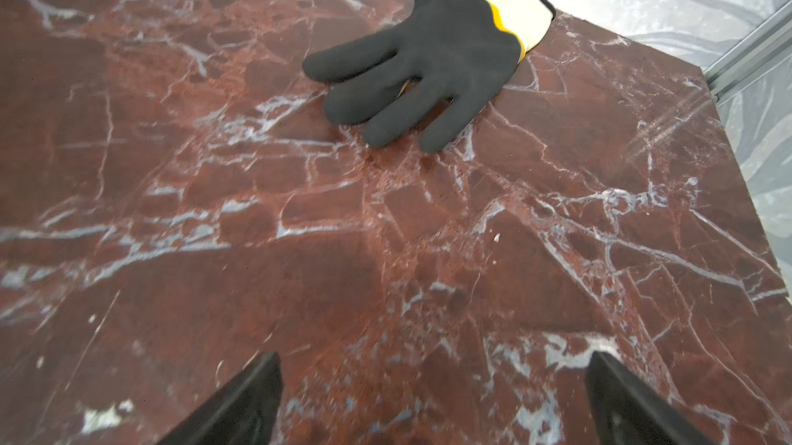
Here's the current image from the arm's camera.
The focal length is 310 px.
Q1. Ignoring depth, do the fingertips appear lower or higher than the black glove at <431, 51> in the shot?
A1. The fingertips are lower in the shot.

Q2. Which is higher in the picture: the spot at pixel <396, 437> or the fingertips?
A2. The fingertips are higher in the picture.

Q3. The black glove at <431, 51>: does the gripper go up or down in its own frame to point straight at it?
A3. It's up in the gripper's frame.

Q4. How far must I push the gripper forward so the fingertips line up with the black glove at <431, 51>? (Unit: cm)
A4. Around 18.2 cm forward.

